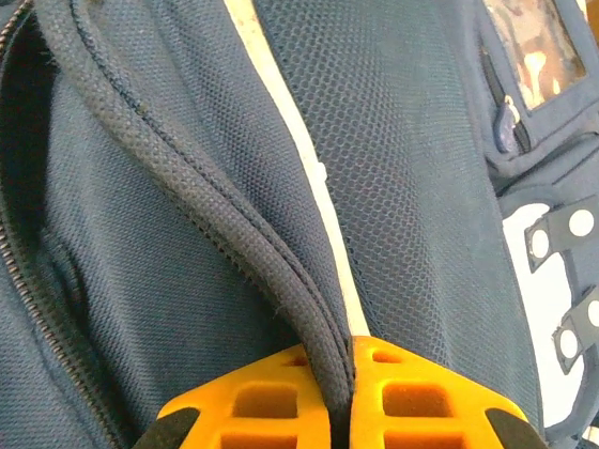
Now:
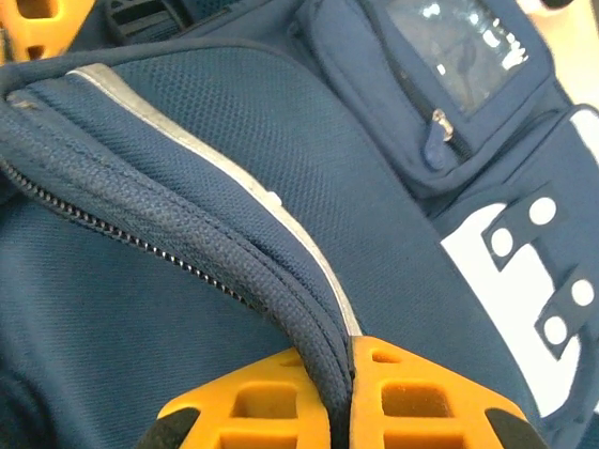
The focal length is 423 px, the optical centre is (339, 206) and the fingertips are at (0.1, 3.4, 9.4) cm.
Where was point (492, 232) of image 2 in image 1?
[533, 232]
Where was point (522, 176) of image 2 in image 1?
[567, 184]
